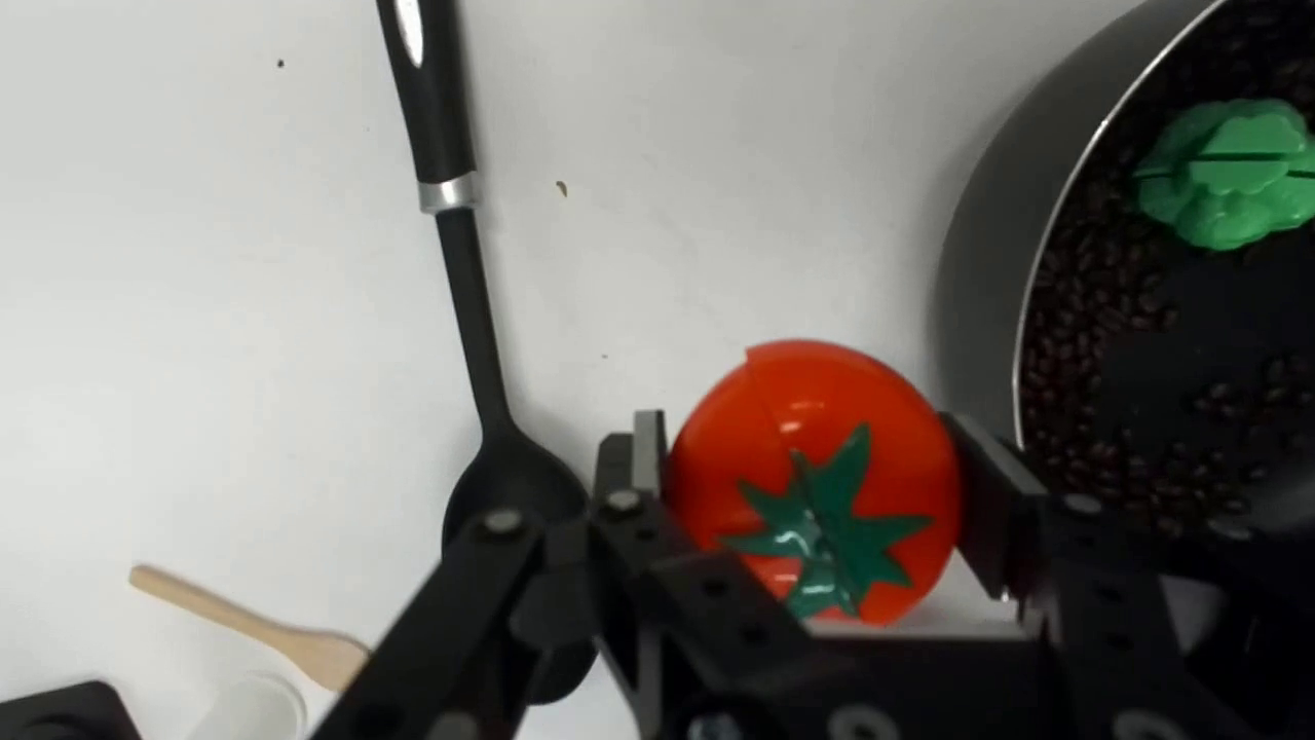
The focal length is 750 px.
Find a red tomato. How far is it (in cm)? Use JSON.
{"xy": [822, 432], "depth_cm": 14.0}
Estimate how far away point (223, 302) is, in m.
0.340
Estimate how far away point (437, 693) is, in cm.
8.4
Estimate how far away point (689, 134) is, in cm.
31.0
